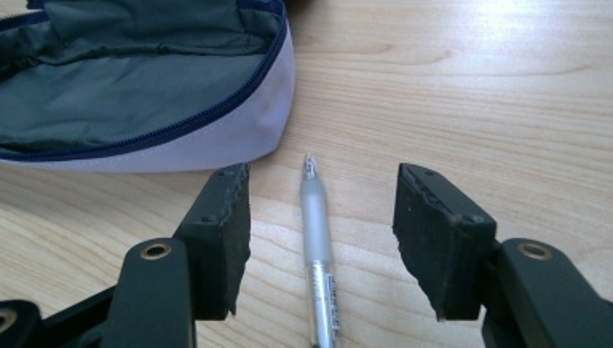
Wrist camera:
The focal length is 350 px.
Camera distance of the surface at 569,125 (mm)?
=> 163mm
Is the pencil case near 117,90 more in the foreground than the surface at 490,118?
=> nope
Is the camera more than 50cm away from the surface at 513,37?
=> nope
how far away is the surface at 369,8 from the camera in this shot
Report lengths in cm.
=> 22.8cm
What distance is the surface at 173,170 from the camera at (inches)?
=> 6.3in
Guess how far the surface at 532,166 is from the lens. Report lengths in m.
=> 0.156m
